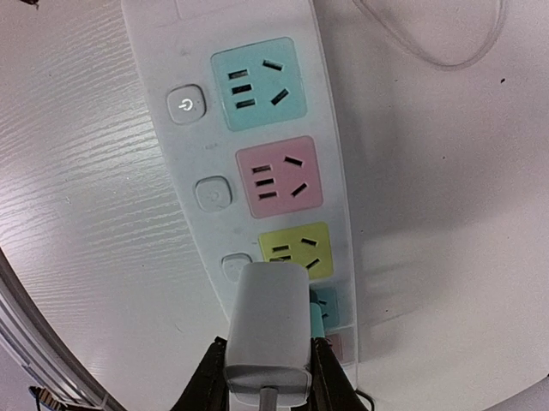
Question: I need to know: is the plug at pixel (268, 317) nearer the camera than the strip at pixel (193, 154) is? Return a boolean.
Answer: true

Question: What depth would a depth sensor at the camera report for point (477, 54)? Reply in plain English.
Answer: Point (477, 54) sits about 0.127 meters away.

Question: What's the depth to point (167, 145)? Reply in plain English.
Answer: About 0.121 meters from the camera.

Question: Depth estimate for point (337, 38), please. Reply in plain English.
Answer: 0.129 meters from the camera.

Question: Which lies at a shorter distance from the camera: point (144, 40) or point (262, 356)? Reply in plain English.
Answer: point (262, 356)

Question: For this image, determine the depth of point (328, 364). Reply in plain English.
Answer: Estimated at 0.075 meters.

Question: How far does the camera sit from point (351, 342)? Reply in plain English.
Answer: Looks like 0.178 meters.

